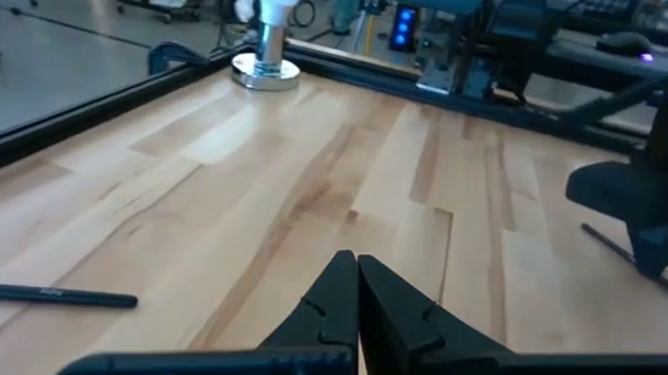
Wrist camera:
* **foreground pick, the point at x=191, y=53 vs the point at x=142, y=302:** the point at x=142, y=302
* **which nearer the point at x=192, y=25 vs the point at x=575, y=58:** the point at x=575, y=58
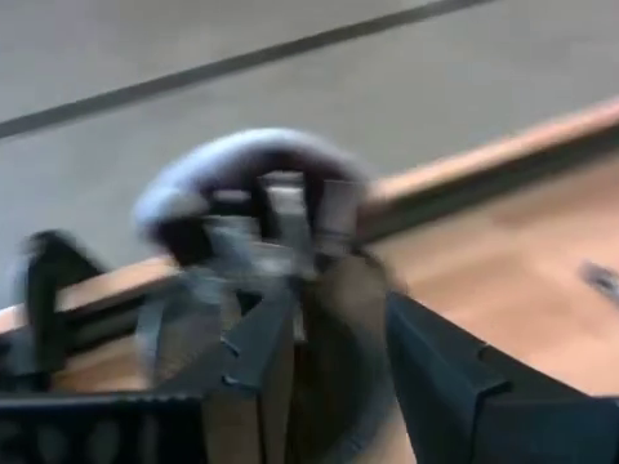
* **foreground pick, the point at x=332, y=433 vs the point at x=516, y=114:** the point at x=332, y=433
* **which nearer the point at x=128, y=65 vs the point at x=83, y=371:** the point at x=83, y=371
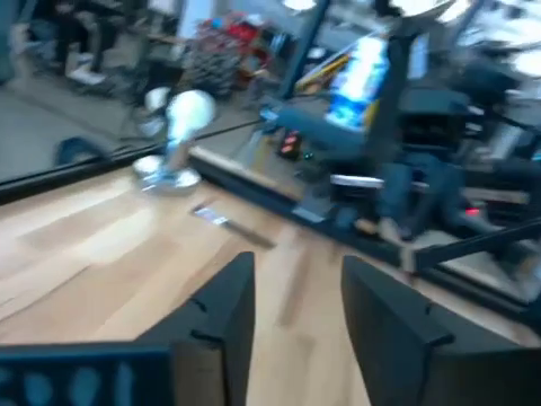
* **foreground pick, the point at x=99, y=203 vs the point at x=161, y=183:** the point at x=99, y=203
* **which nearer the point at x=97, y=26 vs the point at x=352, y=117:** the point at x=352, y=117
